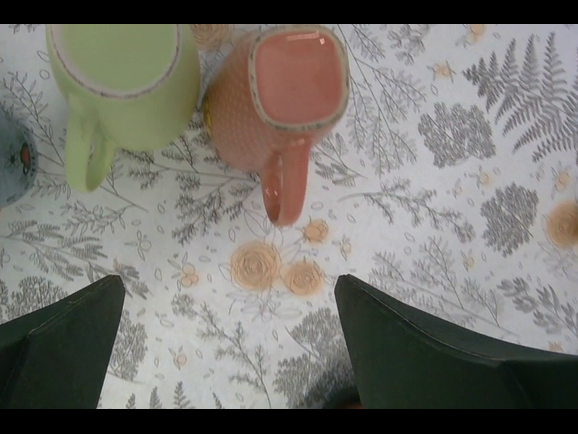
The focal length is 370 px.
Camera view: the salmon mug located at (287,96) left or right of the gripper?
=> right
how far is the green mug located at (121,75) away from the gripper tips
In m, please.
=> 0.101 m
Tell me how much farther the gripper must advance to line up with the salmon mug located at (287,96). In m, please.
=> 0.078 m
